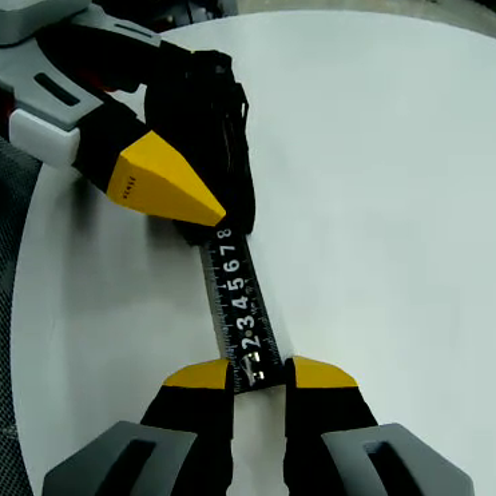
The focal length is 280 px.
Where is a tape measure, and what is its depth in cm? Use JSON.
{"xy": [245, 332], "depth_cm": 11.3}
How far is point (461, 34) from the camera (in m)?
0.41
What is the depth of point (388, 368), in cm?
11.9
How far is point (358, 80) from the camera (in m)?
0.25
